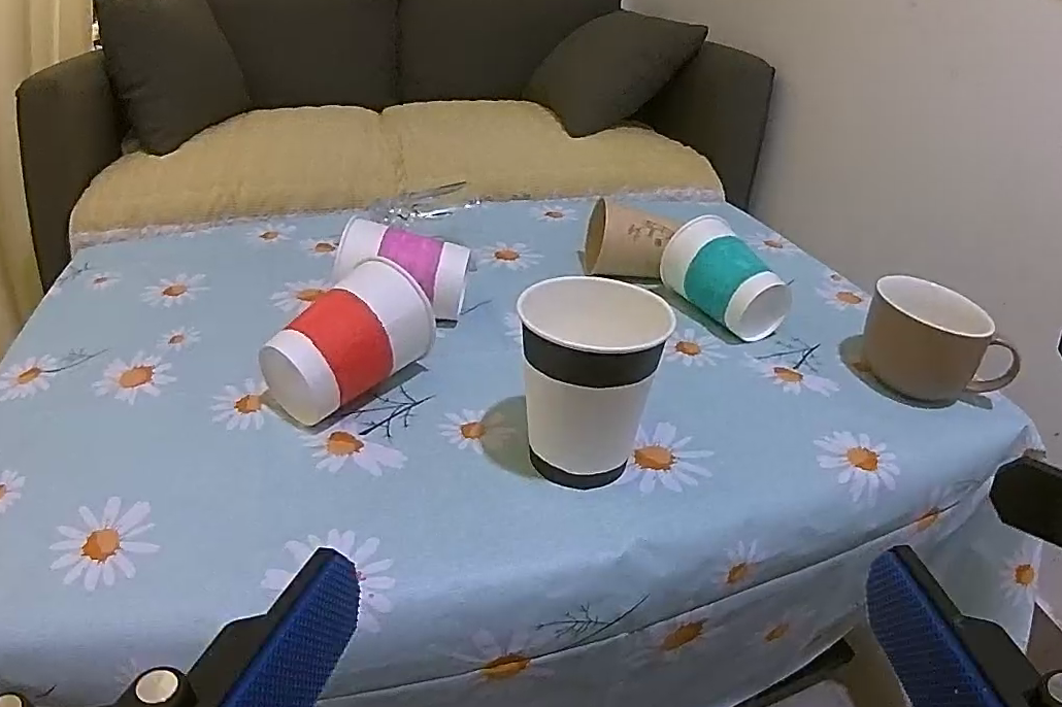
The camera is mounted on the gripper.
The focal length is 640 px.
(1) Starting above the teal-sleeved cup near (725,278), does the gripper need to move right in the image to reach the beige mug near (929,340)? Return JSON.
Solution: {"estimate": "yes"}
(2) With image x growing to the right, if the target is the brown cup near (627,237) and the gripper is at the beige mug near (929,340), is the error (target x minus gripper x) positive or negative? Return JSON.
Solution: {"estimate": "negative"}
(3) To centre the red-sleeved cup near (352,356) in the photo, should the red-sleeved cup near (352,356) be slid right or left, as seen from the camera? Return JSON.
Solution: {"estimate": "right"}
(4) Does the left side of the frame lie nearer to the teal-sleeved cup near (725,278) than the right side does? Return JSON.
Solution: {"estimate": "no"}
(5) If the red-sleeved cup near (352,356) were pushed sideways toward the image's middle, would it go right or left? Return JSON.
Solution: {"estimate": "right"}
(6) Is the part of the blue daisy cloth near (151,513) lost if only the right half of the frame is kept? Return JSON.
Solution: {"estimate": "yes"}
